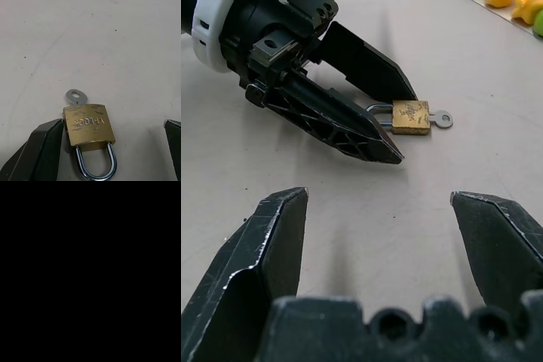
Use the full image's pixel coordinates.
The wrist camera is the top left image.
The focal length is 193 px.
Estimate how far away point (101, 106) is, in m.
0.11
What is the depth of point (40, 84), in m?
0.12
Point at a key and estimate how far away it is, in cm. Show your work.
Location: (76, 98)
Endpoints: (66, 97), (86, 97)
Size in pixels = 86 - 66 = 20 px
Real size: about 1.2 cm
Distance = focal length * real size / size in pixels = 193 * 1.2 / 20 = 11.6 cm
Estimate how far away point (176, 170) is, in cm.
9.3
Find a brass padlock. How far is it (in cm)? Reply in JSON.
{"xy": [88, 124], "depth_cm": 9.6}
